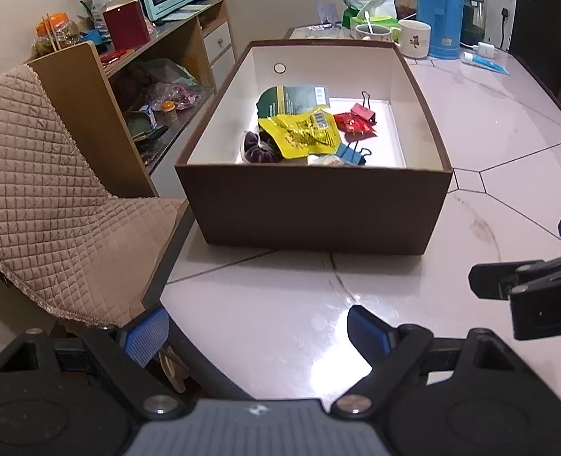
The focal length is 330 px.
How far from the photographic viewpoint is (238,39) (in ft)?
4.58

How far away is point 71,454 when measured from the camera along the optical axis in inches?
1.48

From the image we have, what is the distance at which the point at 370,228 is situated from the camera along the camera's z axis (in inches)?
12.15

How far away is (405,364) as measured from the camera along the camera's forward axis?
0.07m

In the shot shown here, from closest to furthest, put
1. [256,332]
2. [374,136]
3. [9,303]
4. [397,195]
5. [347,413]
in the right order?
[347,413] → [397,195] → [256,332] → [374,136] → [9,303]

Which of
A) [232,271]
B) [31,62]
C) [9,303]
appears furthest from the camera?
[9,303]

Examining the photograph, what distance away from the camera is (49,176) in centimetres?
70.5

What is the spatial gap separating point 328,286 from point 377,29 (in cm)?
67.1

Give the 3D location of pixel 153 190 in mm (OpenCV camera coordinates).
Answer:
(-399, -119, 979)

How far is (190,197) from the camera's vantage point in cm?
30.9

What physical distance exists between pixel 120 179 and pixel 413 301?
36.80 inches

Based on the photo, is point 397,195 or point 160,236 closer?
point 397,195

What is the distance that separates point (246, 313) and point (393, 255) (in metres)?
0.17

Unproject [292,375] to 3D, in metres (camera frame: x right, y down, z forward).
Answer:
(0.012, 0.129, 0.269)

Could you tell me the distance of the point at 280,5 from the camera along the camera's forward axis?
4.049 feet

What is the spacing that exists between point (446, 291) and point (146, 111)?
1.10m

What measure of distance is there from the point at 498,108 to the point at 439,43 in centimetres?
25.9

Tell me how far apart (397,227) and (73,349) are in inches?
11.26

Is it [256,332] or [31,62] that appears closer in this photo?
[256,332]

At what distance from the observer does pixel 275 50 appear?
49.8cm

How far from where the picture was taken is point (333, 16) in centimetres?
82.0

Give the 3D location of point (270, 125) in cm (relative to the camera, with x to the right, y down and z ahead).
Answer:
(-1.3, -13.9, 43.3)

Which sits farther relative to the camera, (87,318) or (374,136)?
(87,318)
